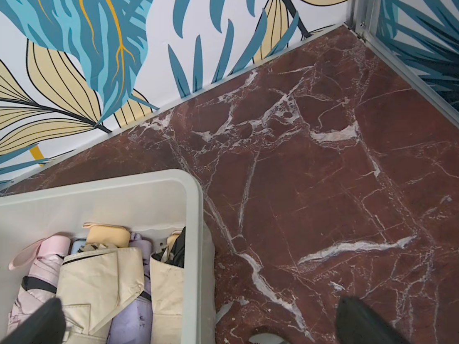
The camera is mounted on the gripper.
Looking at the gripper, is the storage box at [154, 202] off to its left or its right? left
how much further forward from the fingertips to the storage box
[meters] No need to be exact. Just the number. 0.20
